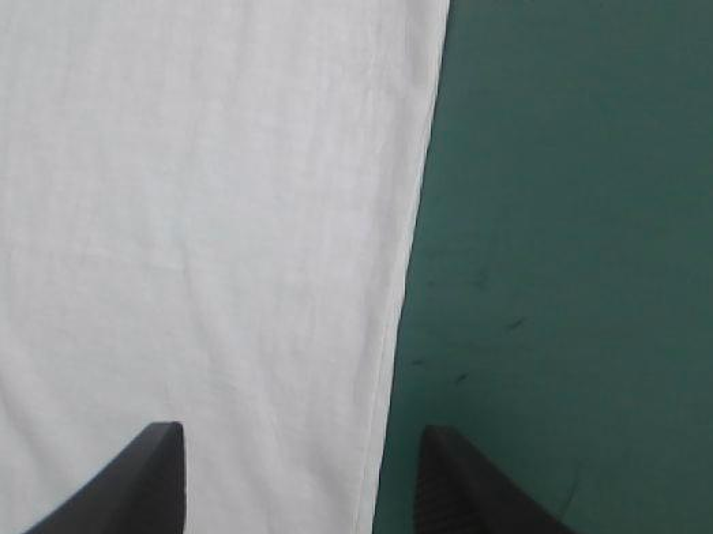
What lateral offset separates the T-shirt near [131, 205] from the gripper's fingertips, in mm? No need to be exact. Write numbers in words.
Left by eighty-one millimetres
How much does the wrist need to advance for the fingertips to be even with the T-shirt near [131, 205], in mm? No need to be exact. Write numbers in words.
Two hundred twenty millimetres
